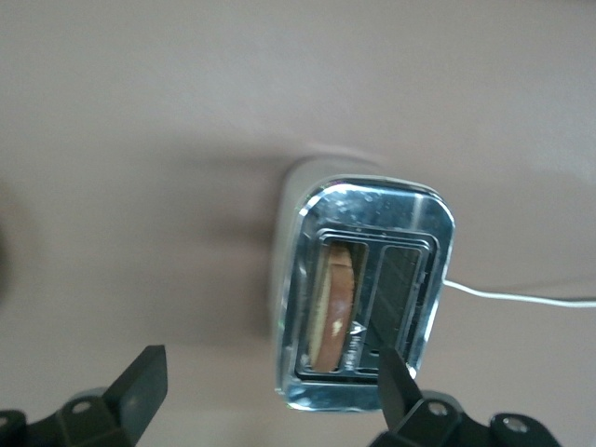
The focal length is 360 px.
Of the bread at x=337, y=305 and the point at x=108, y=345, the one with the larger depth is the point at x=108, y=345.
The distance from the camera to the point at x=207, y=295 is 52.0 cm.
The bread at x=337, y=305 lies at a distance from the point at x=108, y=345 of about 38.8 cm.
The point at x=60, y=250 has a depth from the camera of 47.8 cm.
